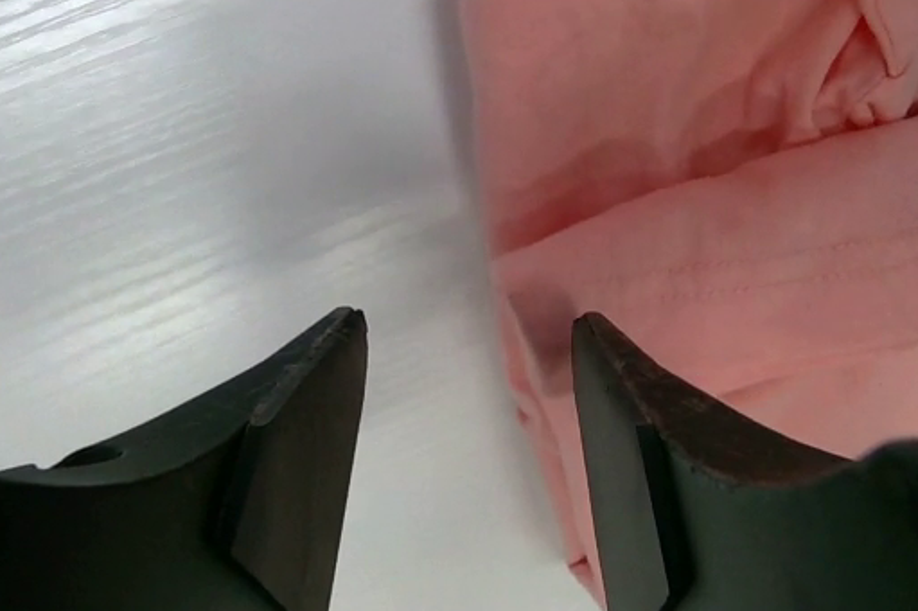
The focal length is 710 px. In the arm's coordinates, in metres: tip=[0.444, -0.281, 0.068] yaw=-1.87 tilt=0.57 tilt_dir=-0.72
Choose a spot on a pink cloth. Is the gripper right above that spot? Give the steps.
Pink cloth: pixel (767, 26)
Going straight down, the gripper lands at: (436, 245)
Offset right in the image ≈ 0.078 m
Offset up in the image ≈ 0.055 m
Image right, in the arm's axes = (cos(yaw), sin(yaw)) = (cos(-1.87), sin(-1.87)) = (-0.295, -0.956)
Image up, in the arm's axes = (-sin(yaw), cos(yaw)) = (0.956, -0.295)
Move = offset right · image right + offset up · image up = 0.078 · (-0.295, -0.956) + 0.055 · (0.956, -0.295) = (0.030, -0.091) m
New position = tip + move = (0.444, -0.281) + (0.030, -0.091) = (0.474, -0.372) m
Distance to move = √(0.030² + (-0.091)²) = 0.096 m
Lined up (within 0.02 m)? 0.096 ≥ 0.02, so no
